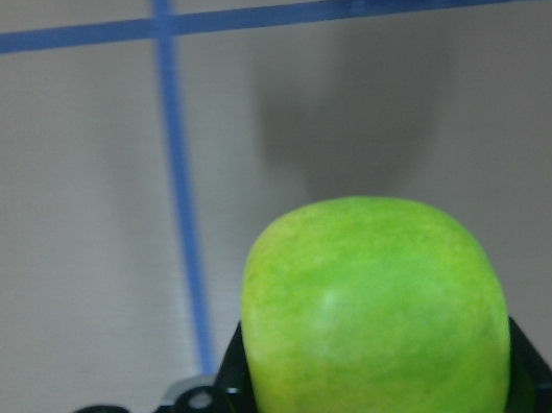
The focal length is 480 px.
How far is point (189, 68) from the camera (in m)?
0.253
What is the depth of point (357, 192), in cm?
27.5
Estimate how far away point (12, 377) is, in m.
0.278
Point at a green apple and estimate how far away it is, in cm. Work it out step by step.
Position in the image: (374, 311)
Opposite edges: (241, 305), (505, 305)
Span in the image = 505 - 241 = 264 px
Physical span: about 8.2 cm
Distance = focal length * physical span / span in the image = 480 * 8.2 / 264 = 14.9 cm
